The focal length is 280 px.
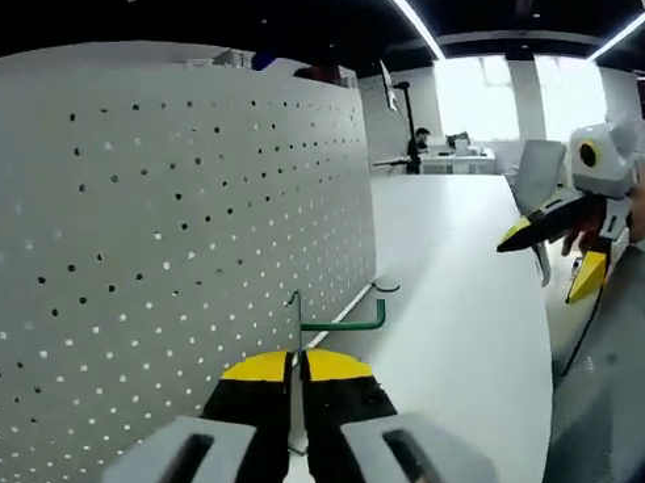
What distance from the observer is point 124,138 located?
15.6cm

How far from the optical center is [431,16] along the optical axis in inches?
116.57

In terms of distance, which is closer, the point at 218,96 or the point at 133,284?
the point at 133,284

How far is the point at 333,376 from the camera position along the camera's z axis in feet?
0.272

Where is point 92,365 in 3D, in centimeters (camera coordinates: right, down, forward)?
(-17.4, 10.3, 14.5)

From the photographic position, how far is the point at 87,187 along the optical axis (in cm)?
13.9

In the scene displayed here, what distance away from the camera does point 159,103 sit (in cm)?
17.4

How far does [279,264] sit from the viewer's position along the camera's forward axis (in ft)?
1.047

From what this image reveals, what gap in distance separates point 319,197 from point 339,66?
5.113 metres

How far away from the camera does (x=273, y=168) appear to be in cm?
29.4

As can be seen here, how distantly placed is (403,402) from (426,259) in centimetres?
40.9

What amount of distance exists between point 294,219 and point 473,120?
18.479 feet

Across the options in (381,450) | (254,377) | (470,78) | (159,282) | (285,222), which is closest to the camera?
(381,450)

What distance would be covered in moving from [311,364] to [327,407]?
0.081ft

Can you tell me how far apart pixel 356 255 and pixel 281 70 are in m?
4.026

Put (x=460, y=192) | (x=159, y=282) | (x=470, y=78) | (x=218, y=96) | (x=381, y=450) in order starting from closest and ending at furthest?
(x=381, y=450) < (x=159, y=282) < (x=218, y=96) < (x=460, y=192) < (x=470, y=78)

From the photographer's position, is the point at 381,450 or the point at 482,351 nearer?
the point at 381,450

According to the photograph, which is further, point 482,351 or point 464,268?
point 464,268

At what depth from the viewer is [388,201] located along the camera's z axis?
4.093 feet

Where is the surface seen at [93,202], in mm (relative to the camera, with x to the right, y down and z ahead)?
(-159, -24, 145)

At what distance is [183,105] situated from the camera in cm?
19.3

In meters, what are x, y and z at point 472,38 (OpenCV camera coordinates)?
(2.872, -3.539, 3.487)

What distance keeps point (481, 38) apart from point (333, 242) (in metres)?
5.546
